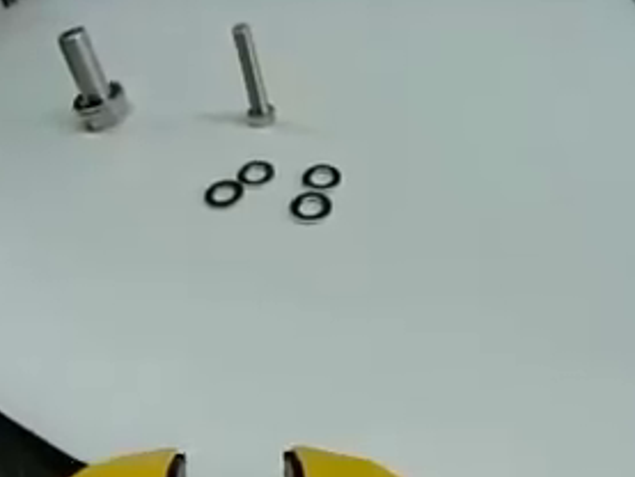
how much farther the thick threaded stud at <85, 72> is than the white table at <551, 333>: 9.2cm.
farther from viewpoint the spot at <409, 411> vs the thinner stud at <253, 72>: The thinner stud at <253, 72>.
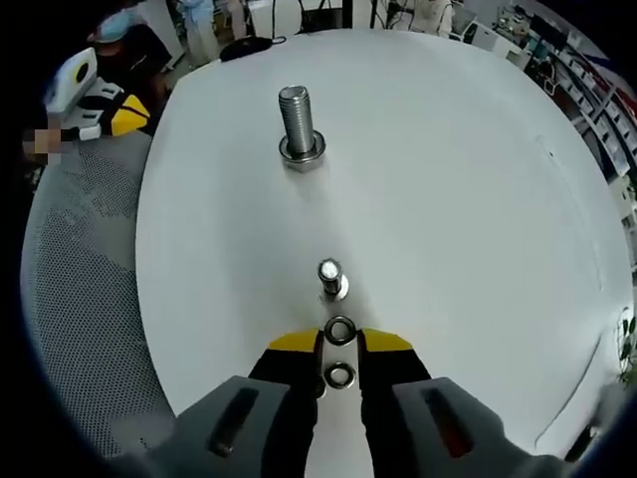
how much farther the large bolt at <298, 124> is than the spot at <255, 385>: 7.3cm.
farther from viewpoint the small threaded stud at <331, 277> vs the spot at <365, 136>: The spot at <365, 136>.
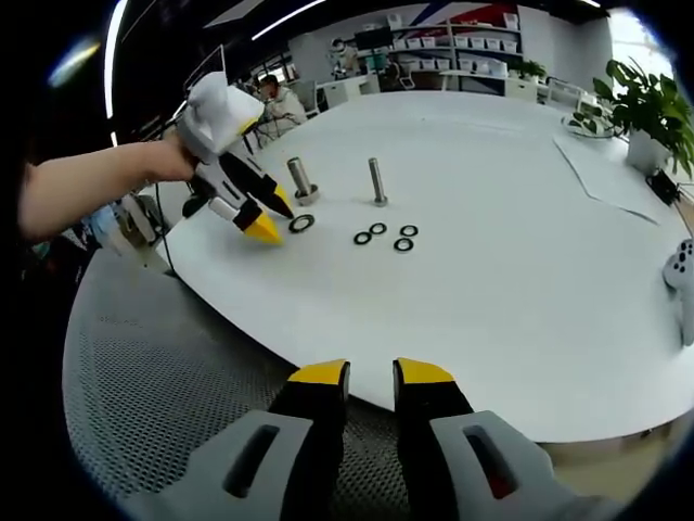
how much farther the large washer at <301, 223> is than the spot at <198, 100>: 16.6cm.
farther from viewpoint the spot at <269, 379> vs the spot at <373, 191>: The spot at <373, 191>.
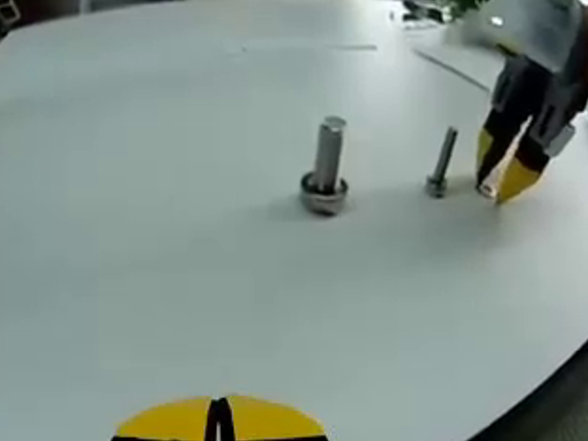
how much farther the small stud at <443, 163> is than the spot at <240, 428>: 23.5cm.
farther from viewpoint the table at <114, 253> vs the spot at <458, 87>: The spot at <458, 87>.
